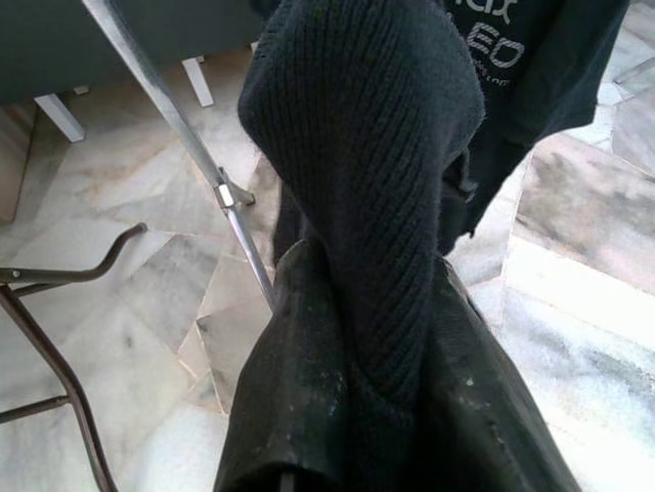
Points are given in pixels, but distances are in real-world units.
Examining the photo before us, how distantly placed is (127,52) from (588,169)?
0.99 m

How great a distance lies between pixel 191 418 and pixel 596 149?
42.48 inches

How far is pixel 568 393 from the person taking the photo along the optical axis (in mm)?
709

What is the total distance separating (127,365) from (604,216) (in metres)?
1.04

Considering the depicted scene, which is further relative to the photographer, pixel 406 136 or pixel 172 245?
pixel 172 245

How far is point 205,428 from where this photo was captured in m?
0.74

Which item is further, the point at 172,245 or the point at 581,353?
the point at 172,245

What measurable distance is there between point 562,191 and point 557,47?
0.64m

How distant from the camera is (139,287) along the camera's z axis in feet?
2.99

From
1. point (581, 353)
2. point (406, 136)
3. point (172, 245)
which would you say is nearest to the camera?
point (406, 136)

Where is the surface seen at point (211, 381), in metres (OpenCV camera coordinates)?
(-0.221, 0.260, 0.781)

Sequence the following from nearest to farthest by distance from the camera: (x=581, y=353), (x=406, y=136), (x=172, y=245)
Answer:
(x=406, y=136) → (x=581, y=353) → (x=172, y=245)

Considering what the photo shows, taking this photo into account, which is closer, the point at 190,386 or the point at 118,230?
the point at 190,386

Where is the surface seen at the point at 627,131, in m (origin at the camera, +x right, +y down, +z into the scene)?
(0.740, -0.277, 1.014)

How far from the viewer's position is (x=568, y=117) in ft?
1.52

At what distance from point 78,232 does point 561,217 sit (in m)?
1.13

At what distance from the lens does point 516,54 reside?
414 millimetres

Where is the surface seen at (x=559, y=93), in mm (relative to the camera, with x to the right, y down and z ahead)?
(232, -151, 413)

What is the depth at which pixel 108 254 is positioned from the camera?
81.8 cm

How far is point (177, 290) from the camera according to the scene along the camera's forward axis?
896mm

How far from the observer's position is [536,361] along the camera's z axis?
0.74 m

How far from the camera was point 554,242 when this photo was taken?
2.856 ft
